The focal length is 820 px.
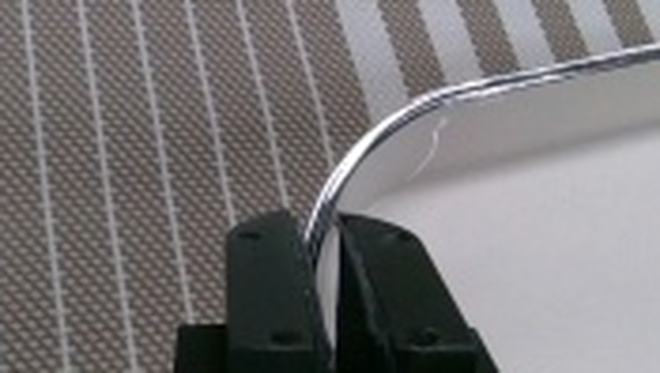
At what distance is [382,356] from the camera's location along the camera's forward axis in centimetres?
8.1

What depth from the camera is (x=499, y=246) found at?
18.9 centimetres

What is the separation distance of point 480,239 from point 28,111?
0.340 ft

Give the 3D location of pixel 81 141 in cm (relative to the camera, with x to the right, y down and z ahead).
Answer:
(-5.4, -1.0, 17.2)

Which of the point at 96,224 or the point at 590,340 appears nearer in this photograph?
the point at 96,224

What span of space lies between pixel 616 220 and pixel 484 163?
0.120 feet

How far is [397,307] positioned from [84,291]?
9.1 centimetres

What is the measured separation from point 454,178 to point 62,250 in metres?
0.089

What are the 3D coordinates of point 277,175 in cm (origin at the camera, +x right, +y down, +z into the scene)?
(-1.2, -0.2, 18.2)

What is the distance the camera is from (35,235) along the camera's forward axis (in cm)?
16.0

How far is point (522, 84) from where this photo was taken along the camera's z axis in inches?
6.77

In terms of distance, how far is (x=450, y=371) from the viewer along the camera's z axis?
78mm

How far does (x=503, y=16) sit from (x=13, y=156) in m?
0.131

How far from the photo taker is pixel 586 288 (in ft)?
0.631

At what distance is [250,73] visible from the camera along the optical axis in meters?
0.193

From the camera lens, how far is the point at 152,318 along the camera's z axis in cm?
16.0

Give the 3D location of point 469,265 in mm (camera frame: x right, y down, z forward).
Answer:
(30, 18, 184)

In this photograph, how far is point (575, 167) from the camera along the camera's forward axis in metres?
0.206

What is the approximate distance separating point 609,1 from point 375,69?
0.078 m
